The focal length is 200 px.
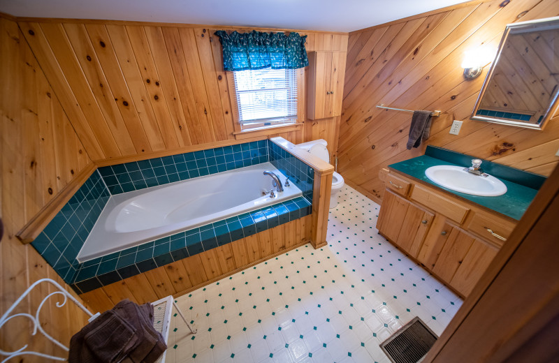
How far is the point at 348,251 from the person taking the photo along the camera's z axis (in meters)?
1.93

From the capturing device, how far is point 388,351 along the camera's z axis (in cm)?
123

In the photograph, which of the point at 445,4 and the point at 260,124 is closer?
the point at 445,4

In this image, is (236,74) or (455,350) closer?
(455,350)

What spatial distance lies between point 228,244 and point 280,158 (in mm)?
1093

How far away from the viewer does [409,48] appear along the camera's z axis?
183 cm

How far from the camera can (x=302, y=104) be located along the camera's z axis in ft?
7.93

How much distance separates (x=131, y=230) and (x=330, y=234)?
192 cm

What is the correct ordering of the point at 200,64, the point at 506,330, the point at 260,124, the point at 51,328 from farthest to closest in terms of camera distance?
the point at 260,124
the point at 200,64
the point at 51,328
the point at 506,330

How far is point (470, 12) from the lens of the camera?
1413 mm

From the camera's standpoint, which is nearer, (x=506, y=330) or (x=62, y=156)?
(x=506, y=330)

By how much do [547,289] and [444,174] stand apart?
1688 millimetres

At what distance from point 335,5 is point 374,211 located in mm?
2078

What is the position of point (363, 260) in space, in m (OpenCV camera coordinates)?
(0.78, 0.74, 1.83)

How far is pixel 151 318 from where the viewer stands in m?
1.06

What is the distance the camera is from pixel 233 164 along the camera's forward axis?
2.39 meters

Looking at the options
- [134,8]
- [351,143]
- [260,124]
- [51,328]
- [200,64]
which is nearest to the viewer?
[51,328]

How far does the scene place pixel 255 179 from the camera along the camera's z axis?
7.86ft

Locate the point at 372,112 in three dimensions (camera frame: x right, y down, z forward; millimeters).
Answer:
(1093, -812, 2326)

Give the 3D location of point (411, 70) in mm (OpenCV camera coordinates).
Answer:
(1247, -1043, 1856)

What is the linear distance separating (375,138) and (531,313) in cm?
231

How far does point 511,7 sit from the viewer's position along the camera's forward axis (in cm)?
124

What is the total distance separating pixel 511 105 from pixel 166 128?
108 inches
